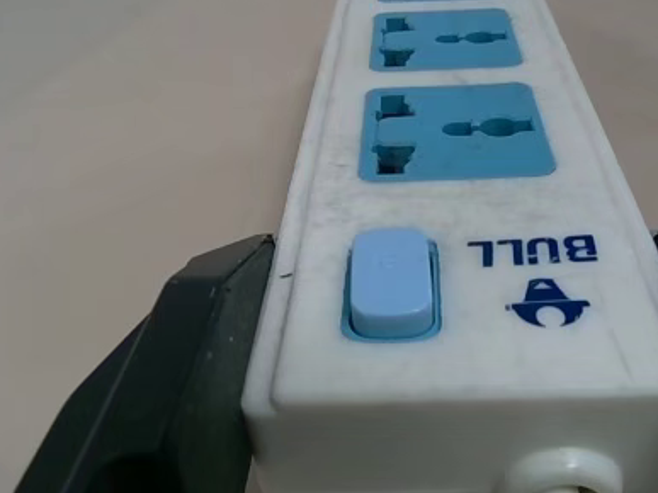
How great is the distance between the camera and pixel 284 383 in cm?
7.9

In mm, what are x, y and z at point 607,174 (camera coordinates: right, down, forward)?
(45, -12, 105)

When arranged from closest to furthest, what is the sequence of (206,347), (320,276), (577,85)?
(206,347) → (320,276) → (577,85)

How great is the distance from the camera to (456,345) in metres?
0.08

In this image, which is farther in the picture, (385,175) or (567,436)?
(385,175)

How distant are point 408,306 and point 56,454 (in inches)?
1.59

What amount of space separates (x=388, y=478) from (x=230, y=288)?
3.1 cm

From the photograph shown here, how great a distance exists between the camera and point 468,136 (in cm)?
11.8

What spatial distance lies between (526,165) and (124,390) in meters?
0.07

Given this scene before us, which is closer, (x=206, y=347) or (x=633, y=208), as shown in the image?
(x=206, y=347)

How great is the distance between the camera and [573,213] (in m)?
0.10

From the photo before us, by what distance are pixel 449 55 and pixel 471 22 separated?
0.76 inches

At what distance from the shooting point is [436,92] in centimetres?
13.2

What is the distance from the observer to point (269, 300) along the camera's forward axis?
93 mm

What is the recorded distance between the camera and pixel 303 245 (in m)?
0.10

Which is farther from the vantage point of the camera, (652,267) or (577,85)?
(577,85)

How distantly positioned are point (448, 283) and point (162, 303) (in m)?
0.04

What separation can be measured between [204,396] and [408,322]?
0.03 metres

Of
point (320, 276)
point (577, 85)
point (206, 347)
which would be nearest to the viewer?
point (206, 347)

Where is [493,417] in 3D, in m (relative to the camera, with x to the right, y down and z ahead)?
(0.019, 0.020, 0.077)

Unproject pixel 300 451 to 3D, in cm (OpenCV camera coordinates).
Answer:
(-0.3, 2.5, 8.3)

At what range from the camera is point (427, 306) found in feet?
0.27

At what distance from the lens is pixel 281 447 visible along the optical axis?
0.272ft
